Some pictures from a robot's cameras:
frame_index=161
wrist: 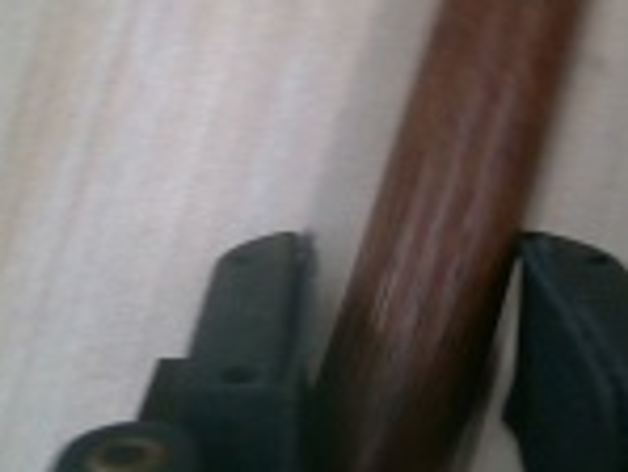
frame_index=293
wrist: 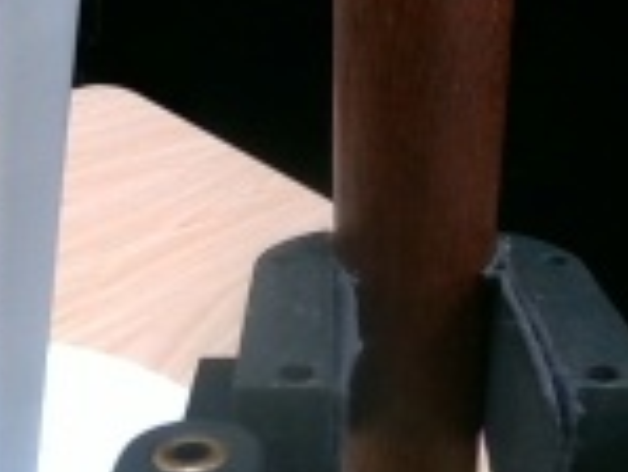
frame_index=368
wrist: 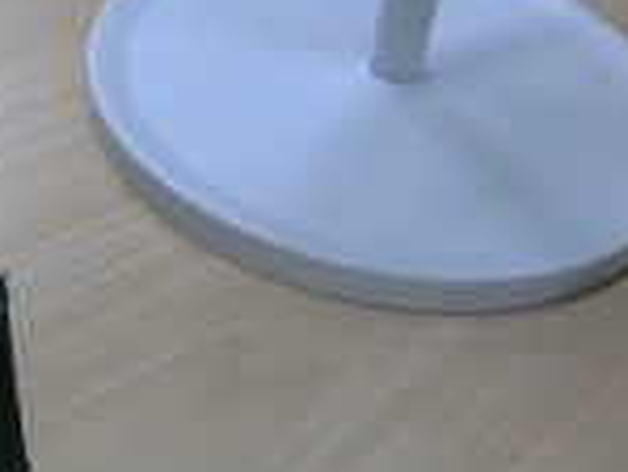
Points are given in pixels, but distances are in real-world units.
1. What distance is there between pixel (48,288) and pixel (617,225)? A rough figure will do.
~17 cm
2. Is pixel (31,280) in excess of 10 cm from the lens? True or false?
true
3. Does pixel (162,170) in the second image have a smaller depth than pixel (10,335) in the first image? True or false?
false
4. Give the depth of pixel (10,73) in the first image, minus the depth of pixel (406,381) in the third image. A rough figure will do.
-11 cm
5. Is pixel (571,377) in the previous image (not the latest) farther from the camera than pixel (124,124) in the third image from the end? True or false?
false
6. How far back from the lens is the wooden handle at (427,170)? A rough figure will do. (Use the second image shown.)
~9 cm
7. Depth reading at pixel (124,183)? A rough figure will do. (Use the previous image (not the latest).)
~55 cm
